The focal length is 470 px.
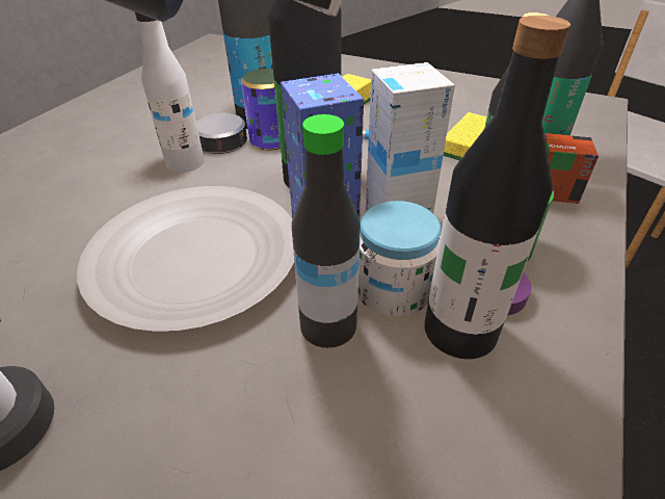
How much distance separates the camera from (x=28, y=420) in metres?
0.384

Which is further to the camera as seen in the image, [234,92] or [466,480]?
[234,92]

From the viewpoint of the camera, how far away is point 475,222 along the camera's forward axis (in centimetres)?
35.7

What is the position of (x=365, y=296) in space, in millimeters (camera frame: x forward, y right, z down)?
(500, 35, 51)

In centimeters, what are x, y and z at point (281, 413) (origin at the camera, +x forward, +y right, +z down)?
(42.0, -4.6, 14.8)

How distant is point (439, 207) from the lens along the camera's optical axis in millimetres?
649

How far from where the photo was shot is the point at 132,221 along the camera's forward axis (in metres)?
0.607

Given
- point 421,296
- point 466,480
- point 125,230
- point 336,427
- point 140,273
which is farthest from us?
point 125,230

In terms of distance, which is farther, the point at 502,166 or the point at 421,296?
the point at 421,296

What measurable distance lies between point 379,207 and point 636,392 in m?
1.398

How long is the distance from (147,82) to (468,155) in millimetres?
477

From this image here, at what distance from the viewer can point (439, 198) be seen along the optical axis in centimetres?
66.5

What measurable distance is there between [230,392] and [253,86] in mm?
462

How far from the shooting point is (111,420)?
0.417 meters

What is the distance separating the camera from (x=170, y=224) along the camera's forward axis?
61.9 centimetres

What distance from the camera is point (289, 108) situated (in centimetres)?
48.3

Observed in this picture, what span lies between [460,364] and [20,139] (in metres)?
0.812
